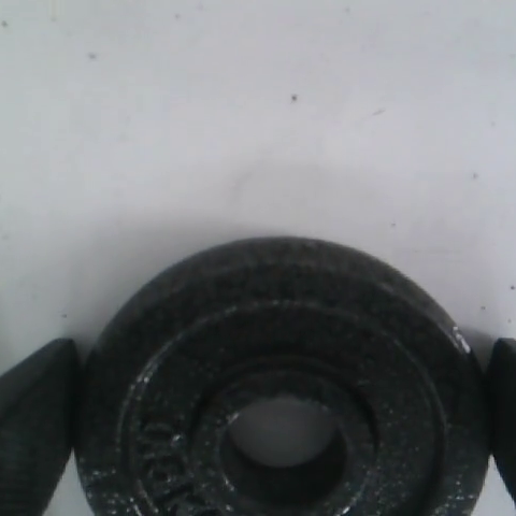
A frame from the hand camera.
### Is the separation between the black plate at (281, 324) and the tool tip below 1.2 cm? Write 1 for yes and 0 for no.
0

